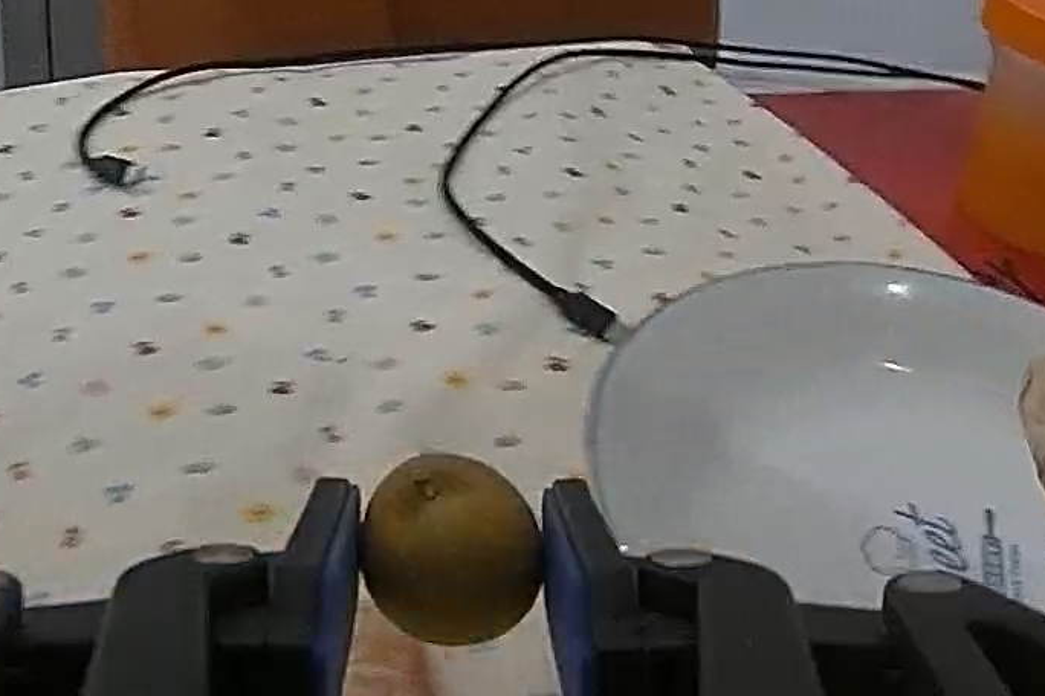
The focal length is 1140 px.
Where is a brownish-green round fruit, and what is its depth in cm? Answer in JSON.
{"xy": [448, 551], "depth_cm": 12.9}
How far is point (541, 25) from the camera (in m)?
0.769
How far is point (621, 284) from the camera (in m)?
0.397
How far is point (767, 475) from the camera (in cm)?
30.7
